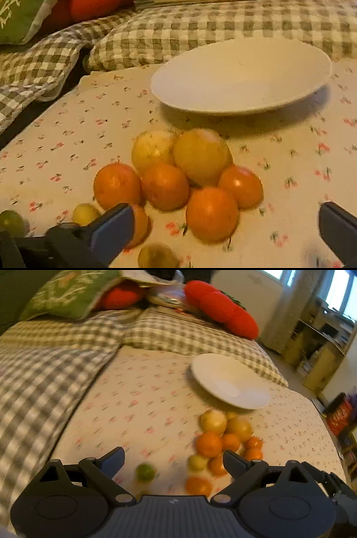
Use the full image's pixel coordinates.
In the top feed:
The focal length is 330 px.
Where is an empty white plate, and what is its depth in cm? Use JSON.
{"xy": [242, 84], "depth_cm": 41.9}
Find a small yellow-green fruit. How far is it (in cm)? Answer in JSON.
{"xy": [158, 262], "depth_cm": 19.7}
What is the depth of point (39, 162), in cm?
34.4
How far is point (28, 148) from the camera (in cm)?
37.3
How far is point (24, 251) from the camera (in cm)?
7.4
